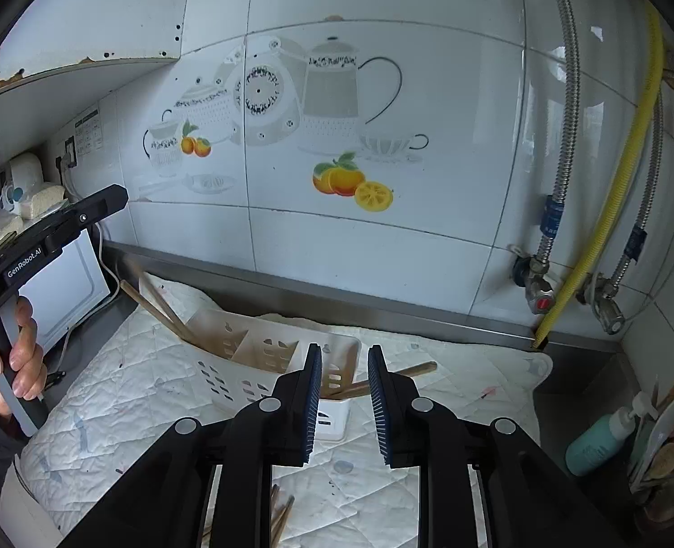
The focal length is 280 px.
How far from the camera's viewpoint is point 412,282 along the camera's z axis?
1.190 feet

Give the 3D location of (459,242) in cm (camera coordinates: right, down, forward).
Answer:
(14.9, -3.9, 31.4)

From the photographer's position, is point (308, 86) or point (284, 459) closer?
point (284, 459)

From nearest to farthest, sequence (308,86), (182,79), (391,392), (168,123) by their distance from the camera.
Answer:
(391,392) → (308,86) → (182,79) → (168,123)

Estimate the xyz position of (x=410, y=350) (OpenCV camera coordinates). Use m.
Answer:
(0.103, 0.108, 0.372)

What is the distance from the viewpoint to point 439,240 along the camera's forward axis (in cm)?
32.2

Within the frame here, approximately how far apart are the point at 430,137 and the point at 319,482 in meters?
0.413

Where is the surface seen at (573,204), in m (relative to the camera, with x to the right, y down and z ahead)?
(0.283, -0.087, 0.236)

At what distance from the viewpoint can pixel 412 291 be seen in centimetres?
37.0

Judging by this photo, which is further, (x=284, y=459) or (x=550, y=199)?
(x=550, y=199)

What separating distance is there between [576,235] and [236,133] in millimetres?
464

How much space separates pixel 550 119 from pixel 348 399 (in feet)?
1.232

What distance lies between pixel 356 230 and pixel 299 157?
0.117 m

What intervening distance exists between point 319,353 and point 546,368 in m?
0.400

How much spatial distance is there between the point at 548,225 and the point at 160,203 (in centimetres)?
59.0

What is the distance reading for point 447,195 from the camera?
291 mm

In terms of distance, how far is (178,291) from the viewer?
46.8 centimetres

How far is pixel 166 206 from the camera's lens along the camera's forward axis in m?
0.423

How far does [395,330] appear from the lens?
0.380 m

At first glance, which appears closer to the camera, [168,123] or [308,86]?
[308,86]

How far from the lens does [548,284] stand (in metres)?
0.241

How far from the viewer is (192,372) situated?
1.253 ft

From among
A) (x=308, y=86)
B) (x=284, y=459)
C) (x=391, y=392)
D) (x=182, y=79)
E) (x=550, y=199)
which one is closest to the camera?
(x=284, y=459)
